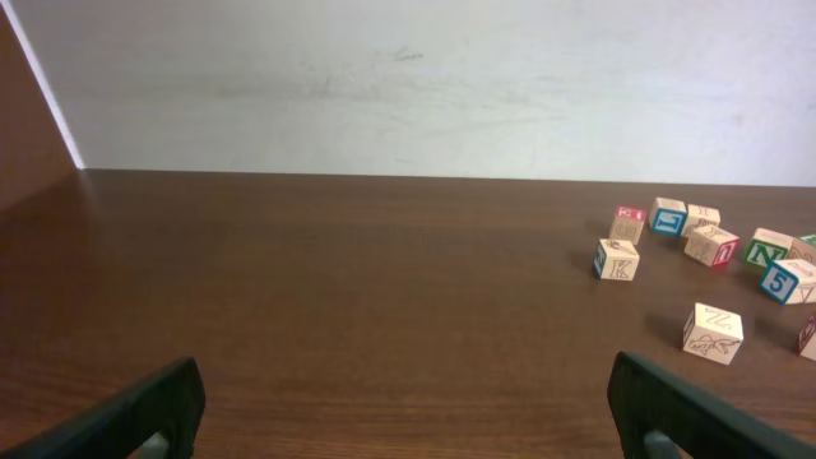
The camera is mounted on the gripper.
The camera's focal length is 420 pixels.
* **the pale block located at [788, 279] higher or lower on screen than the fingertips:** higher
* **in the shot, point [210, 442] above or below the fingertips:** below
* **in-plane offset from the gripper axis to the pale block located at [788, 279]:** right by 344 mm, then down by 131 mm
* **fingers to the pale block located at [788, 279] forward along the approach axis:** 243 mm
